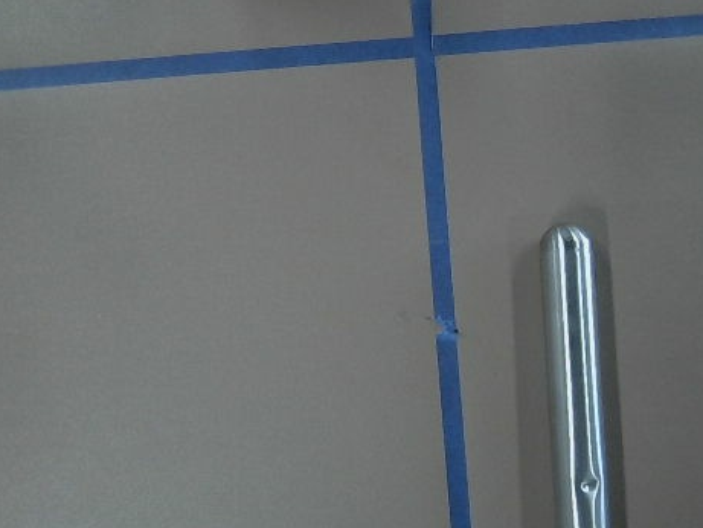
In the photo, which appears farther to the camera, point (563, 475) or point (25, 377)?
point (25, 377)

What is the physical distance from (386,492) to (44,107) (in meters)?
0.249

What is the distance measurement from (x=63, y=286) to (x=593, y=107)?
0.271 metres

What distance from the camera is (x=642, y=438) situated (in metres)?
0.337

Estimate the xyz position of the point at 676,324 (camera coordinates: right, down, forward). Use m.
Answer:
(0.158, 0.029, 0.334)

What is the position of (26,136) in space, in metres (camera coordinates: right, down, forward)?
(-0.156, -0.061, 0.355)

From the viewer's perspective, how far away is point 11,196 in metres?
0.357

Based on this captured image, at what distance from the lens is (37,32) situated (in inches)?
13.90

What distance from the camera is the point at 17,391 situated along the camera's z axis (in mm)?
360

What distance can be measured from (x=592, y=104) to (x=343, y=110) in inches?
4.70

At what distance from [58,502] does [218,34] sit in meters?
0.242

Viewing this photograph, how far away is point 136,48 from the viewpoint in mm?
349

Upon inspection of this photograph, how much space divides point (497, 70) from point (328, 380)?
171mm

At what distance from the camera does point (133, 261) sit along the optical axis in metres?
0.354

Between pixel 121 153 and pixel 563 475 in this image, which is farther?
pixel 121 153

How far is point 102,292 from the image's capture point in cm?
35.5

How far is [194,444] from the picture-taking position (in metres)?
0.355

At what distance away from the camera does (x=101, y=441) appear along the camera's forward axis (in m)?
0.358

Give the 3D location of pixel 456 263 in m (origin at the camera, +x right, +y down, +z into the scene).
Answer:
(0.051, 0.000, 0.341)

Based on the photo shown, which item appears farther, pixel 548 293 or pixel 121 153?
pixel 121 153

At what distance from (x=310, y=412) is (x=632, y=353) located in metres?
0.160
